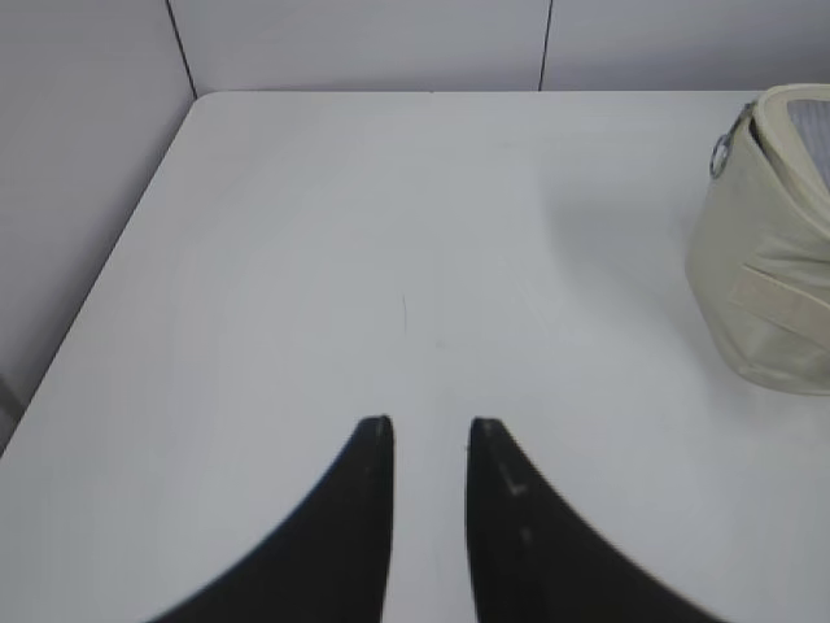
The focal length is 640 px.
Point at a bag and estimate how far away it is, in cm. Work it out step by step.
Location: (764, 260)
Endpoints: (757, 96), (757, 384)
Apparent span = 384 − 96 = 288 px
Actual span ≈ 18.2 cm
Distance = focal length × actual span / apparent span = 640 × 18.2 / 288 = 40.4 cm
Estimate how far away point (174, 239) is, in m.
0.524
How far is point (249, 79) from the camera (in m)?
0.697
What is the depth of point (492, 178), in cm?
57.4
